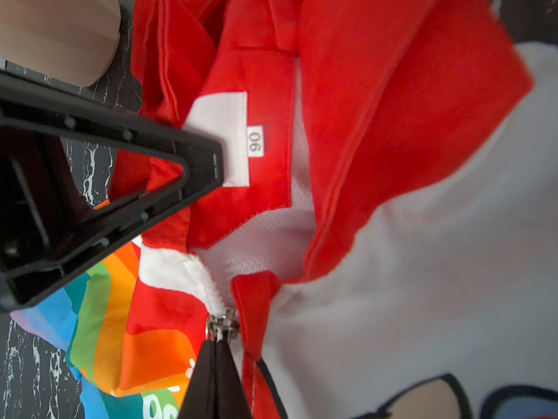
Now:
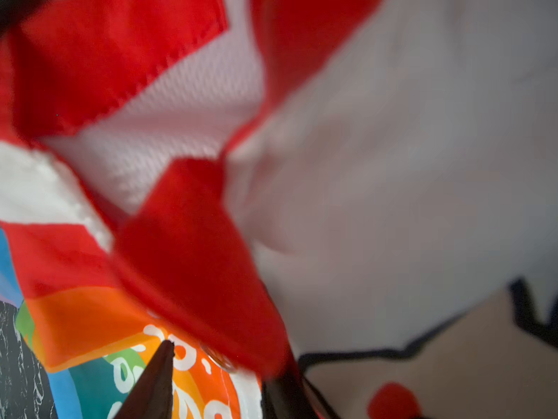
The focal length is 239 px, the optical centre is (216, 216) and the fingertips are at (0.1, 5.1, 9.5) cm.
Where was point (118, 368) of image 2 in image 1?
[147, 406]
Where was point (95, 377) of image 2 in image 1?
[126, 411]
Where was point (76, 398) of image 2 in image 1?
out of view
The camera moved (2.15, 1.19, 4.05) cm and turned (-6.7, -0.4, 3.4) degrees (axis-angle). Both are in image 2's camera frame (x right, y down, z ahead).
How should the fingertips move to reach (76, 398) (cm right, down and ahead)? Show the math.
Same point in image 1: out of view, so can't triangulate
Depth by eye ≈ 17.5 cm
Right of the camera ≈ -10.3 cm
Down from the camera ≈ 12.5 cm
From the fingertips = (right, down, depth) − fingertips = (-10.3, 12.5, 17.5) − (0.1, 5.1, 9.5) = (-10.4, 7.4, 8.0) cm
Would closing now pinch that exact spot? no
